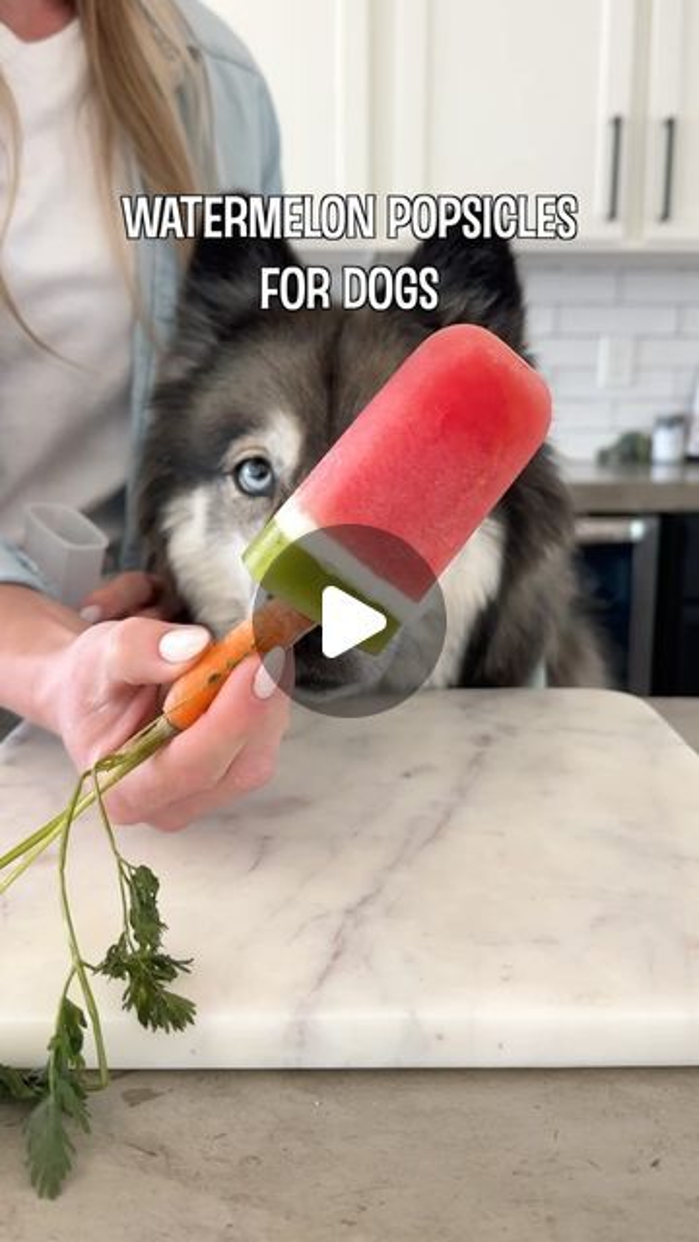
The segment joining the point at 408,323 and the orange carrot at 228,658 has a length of 57.3 cm.
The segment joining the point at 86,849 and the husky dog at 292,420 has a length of 46.3 cm.
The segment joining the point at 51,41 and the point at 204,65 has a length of 9.5 cm.
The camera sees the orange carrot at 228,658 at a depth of 62.5 cm.
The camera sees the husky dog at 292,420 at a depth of 110.3 cm.
